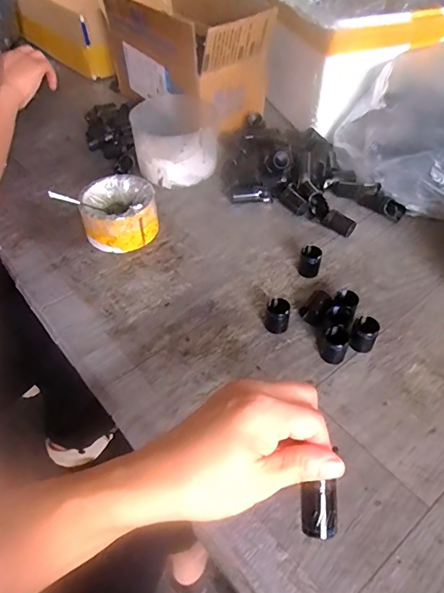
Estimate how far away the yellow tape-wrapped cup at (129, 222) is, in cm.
52.8
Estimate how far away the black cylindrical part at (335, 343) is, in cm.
41.0
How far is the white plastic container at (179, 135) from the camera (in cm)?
61.4
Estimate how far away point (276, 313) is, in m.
0.421
